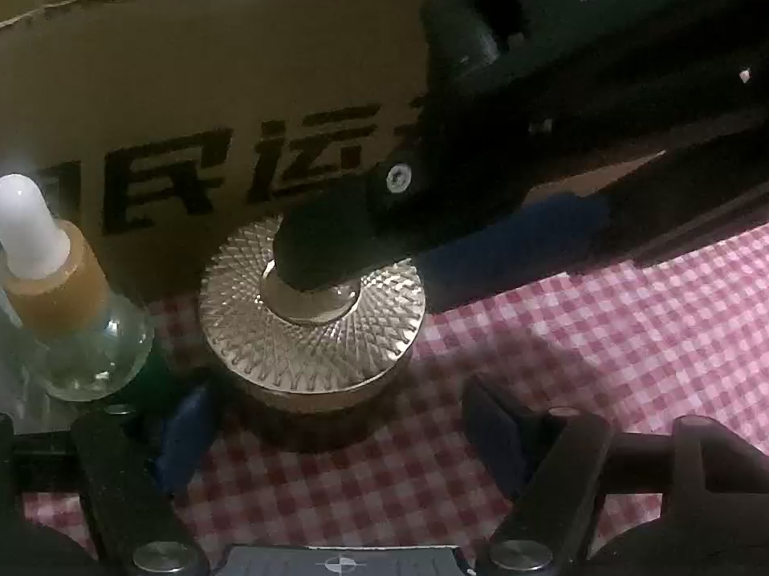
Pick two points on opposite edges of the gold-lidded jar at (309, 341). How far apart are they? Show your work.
Real size ≈ 5.0 cm
Opposite edges: (199, 304), (398, 371)
Apparent size = sqrt((398 - 199)^2 + (371 - 304)^2) = 210 px
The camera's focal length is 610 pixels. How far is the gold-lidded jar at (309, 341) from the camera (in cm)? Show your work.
Depth = focal length * real size / apparent size = 610 * 5.0 / 210 = 14.5 cm
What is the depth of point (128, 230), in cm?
16.0
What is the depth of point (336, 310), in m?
0.139
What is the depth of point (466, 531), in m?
0.148
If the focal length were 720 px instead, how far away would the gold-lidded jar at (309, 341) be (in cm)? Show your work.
Depth = focal length * real size / apparent size = 720 * 5.0 / 210 = 17.1 cm
